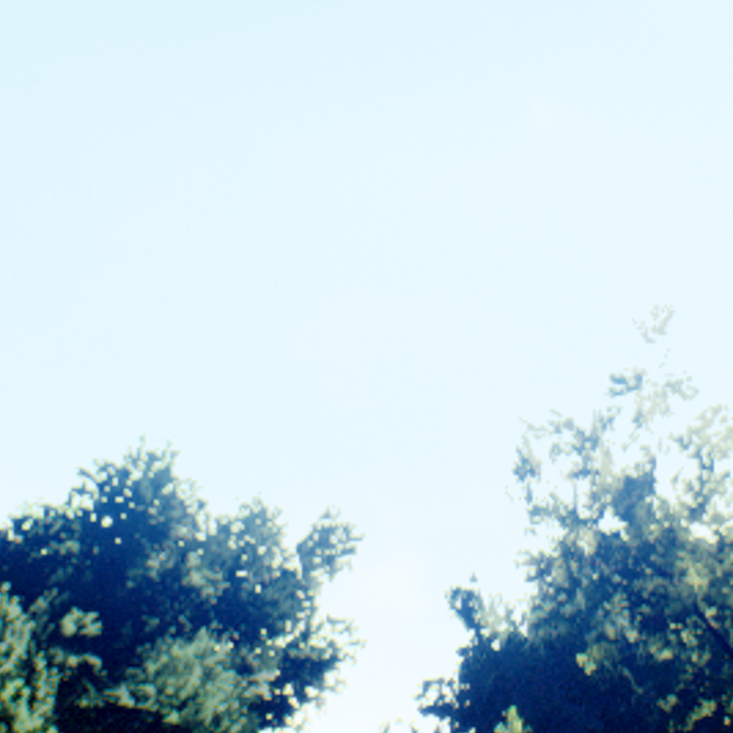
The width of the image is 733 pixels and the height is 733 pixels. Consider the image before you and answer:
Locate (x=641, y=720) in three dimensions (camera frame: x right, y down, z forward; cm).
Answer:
(2356, 2812, 7820)

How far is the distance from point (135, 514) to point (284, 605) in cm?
1063

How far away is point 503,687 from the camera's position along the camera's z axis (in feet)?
279

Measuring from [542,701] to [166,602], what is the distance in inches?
1642

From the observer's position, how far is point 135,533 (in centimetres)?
5954

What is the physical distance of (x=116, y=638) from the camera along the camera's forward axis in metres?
57.8

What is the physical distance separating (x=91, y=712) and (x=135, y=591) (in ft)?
19.8

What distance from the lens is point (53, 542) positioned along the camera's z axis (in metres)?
63.4

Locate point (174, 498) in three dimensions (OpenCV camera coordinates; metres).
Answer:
(-11.28, 7.34, 60.90)

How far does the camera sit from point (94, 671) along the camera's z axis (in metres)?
54.5

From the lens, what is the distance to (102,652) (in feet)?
179

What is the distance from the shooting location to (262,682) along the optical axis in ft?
177

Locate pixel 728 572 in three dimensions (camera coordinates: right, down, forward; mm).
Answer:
(12445, 6674, 30335)

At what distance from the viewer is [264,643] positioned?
5510 centimetres

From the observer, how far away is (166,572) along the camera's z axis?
190 feet
